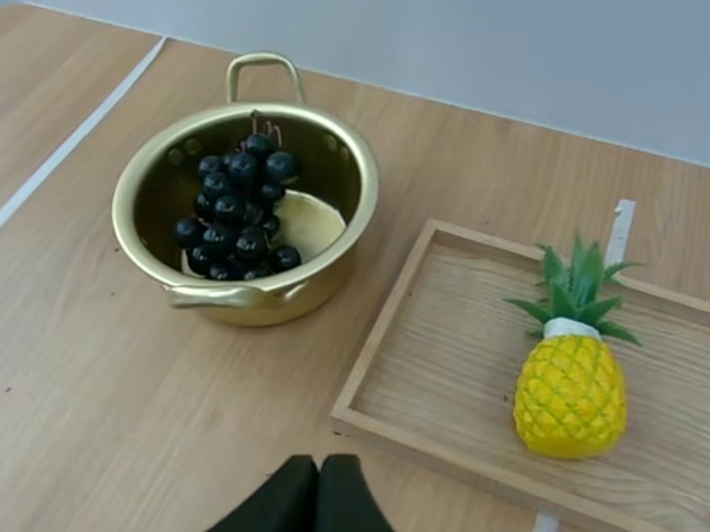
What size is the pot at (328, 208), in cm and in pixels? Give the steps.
True size ≈ 16.0 cm
Opposite edges: (175, 123), (332, 292)
Apparent size = √((332 - 175)² + (292 - 123)²) = 231 px
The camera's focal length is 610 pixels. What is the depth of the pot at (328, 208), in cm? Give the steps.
Distance = focal length · true size / apparent size = 610 · 16.0 / 231 = 42.3 cm
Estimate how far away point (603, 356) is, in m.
0.315
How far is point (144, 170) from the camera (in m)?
0.389
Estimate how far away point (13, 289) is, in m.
0.424
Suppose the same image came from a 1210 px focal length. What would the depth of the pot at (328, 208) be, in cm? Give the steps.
Distance = focal length · true size / apparent size = 1210 · 16.0 / 231 = 83.8 cm
